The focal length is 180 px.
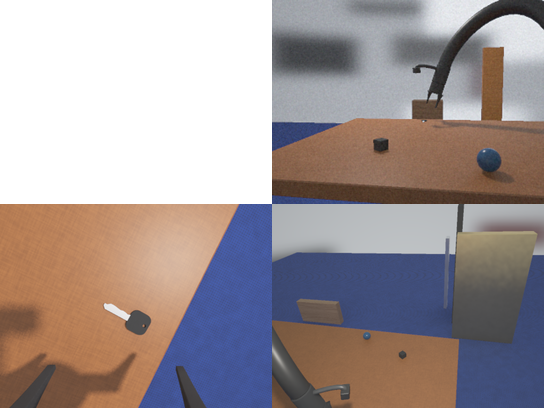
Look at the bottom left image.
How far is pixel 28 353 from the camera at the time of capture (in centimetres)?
20.7

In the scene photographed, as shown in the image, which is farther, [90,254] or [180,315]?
[180,315]

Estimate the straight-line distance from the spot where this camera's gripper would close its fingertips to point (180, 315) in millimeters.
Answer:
110

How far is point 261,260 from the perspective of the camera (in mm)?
1047

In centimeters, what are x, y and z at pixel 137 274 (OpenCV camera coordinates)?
(0.2, -3.6, 21.0)

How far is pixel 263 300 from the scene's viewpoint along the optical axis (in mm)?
1078

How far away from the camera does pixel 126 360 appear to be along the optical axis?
0.725ft

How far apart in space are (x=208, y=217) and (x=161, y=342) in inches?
6.12

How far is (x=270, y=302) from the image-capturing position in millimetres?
1085

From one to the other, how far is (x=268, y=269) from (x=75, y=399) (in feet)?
4.001

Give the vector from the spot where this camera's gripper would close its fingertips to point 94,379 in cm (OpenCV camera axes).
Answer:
(-3.4, 3.9, 7.3)

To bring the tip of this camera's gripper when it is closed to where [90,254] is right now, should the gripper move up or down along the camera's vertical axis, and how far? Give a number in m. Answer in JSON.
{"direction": "up", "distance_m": 0.104}

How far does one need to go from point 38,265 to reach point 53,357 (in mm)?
104

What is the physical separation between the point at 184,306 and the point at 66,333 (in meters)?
0.140

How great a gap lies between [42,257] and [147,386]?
191 mm

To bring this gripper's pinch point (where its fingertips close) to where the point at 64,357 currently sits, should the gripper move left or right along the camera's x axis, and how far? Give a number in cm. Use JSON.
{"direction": "left", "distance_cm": 6.6}

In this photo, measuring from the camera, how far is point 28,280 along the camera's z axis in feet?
0.649

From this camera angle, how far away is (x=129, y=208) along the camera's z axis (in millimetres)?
201

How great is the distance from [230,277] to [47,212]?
41.49 inches

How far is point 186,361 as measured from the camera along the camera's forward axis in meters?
1.068

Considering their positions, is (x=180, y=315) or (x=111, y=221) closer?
(x=111, y=221)

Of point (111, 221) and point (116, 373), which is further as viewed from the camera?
point (116, 373)

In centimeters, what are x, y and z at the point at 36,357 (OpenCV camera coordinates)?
(-11.2, 5.8, 20.9)

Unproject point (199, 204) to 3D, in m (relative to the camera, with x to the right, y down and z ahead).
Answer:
(0.071, -0.114, 0.209)

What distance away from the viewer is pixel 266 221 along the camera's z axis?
40.23 inches
